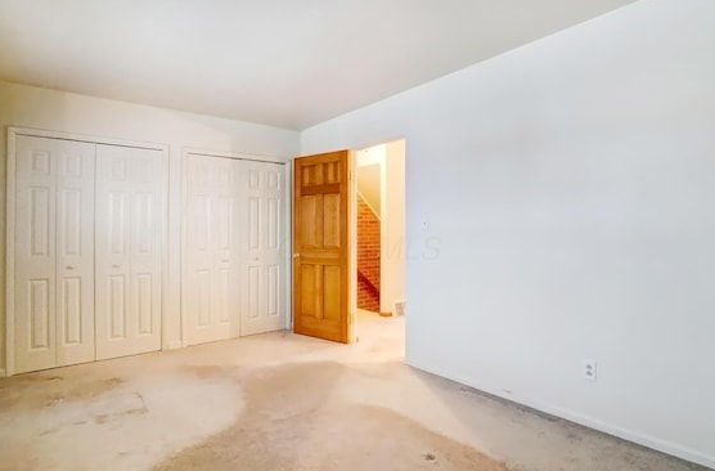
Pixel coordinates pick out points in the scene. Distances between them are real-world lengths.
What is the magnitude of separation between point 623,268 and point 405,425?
154 cm

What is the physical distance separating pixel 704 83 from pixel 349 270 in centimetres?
311

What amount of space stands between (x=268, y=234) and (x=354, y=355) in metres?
1.82

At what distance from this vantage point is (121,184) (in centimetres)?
404

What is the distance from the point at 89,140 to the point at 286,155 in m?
2.01

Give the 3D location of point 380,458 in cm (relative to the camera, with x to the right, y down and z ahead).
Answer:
(11, 113, 215)

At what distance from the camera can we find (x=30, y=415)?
2701mm

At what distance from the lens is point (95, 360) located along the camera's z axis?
388 cm

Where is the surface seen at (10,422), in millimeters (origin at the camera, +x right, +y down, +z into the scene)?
(-2109, 1139, 2588)

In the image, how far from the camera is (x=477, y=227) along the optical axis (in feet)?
10.5

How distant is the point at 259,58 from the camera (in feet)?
9.98

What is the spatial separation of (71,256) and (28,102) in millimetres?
1326

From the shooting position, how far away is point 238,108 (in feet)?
14.1

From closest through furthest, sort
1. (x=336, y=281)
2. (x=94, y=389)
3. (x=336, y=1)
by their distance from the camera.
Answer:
(x=336, y=1), (x=94, y=389), (x=336, y=281)

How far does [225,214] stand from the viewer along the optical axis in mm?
4676

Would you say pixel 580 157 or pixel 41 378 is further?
pixel 41 378

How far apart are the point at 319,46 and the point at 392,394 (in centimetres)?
244

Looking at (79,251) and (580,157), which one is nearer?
(580,157)

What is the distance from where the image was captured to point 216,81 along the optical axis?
3.51 m

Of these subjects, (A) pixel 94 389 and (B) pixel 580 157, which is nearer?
(B) pixel 580 157

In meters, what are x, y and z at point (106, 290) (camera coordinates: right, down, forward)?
(-2.32, 0.50, 3.95)

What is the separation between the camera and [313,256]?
4.75 meters

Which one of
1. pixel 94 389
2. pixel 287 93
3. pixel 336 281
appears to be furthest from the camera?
pixel 336 281
